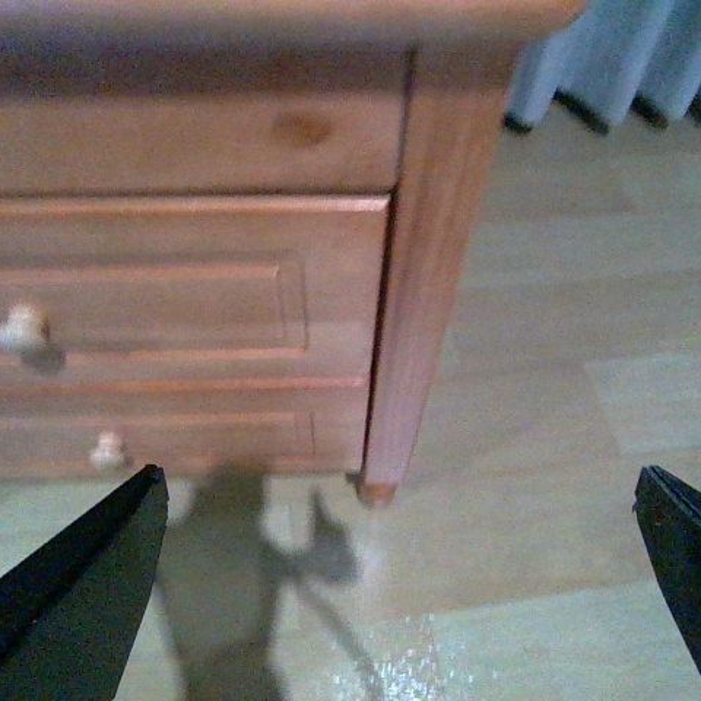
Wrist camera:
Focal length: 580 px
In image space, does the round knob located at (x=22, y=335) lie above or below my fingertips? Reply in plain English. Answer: In the camera image, the round knob located at (x=22, y=335) is above the fingertips.
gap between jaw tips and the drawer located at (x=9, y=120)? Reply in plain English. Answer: Distance from the claw tips to the drawer located at (x=9, y=120) is estimated at 197 mm.
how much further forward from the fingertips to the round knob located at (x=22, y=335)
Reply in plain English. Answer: Looking down the gripper's axis, the fingertips are behind the round knob located at (x=22, y=335) by 184 mm.
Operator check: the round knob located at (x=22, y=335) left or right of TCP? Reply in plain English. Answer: Relative to the end effector, the round knob located at (x=22, y=335) falls on the left.
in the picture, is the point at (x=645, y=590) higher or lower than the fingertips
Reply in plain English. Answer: In the picture, the point at (x=645, y=590) appears lower than the fingertips.
